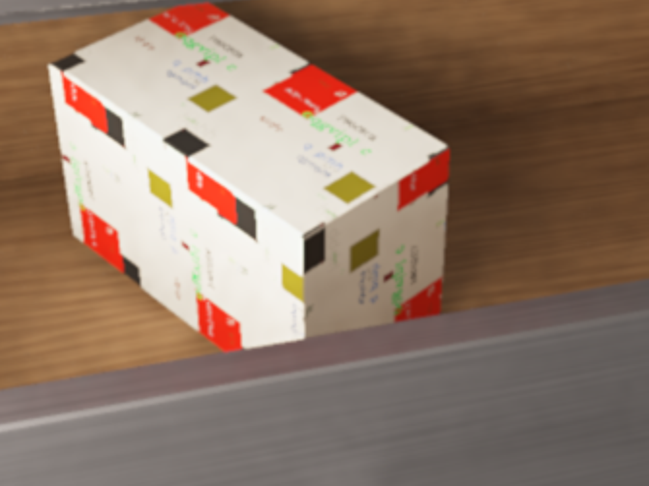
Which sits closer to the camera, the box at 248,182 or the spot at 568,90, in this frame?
The box at 248,182.
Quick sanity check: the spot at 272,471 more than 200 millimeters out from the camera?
Yep.
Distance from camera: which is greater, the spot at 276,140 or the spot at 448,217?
The spot at 448,217.
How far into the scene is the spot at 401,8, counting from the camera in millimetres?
Roughly 572 millimeters.
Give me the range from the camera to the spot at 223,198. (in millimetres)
Roughly 463 millimeters.
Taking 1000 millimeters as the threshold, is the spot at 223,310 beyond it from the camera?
Nope.
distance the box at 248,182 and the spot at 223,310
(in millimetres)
Roughly 58 millimeters.
